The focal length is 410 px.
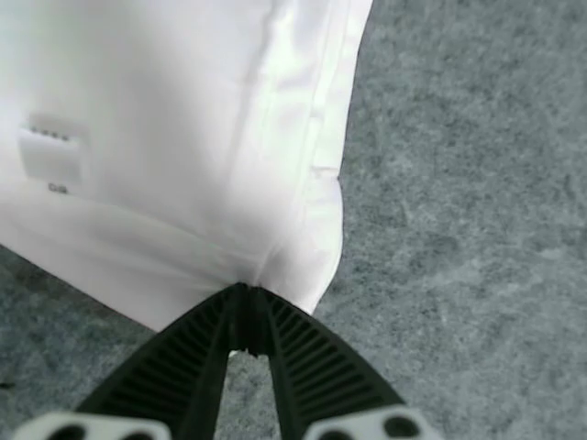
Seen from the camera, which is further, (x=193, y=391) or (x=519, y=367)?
(x=519, y=367)

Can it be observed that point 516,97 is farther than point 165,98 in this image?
Yes

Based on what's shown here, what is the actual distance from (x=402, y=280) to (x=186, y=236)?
7.3cm

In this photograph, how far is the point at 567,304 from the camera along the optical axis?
0.146 m

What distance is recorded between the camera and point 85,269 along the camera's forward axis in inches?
5.01

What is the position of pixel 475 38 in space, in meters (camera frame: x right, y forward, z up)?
(0.065, 0.153, 0.067)

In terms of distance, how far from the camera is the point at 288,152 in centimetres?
12.8

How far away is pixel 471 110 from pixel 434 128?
0.016 metres

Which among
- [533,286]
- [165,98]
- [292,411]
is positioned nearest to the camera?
[292,411]

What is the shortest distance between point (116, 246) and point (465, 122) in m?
0.125

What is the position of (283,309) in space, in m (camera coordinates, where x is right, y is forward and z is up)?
(-0.005, 0.119, -0.026)

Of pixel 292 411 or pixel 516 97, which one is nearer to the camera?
pixel 292 411

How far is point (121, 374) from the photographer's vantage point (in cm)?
9.2

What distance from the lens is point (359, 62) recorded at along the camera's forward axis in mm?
148

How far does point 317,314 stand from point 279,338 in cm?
3.0

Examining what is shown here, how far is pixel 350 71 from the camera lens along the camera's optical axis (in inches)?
5.59

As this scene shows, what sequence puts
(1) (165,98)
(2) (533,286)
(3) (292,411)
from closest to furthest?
(3) (292,411)
(1) (165,98)
(2) (533,286)

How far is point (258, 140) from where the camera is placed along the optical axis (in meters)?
0.127

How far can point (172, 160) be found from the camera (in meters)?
0.124

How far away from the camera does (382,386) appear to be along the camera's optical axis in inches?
3.64

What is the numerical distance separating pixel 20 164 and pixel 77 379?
0.224ft

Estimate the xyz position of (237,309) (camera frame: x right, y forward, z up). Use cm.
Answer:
(-1.8, 11.9, -2.6)

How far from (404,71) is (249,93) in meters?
0.059
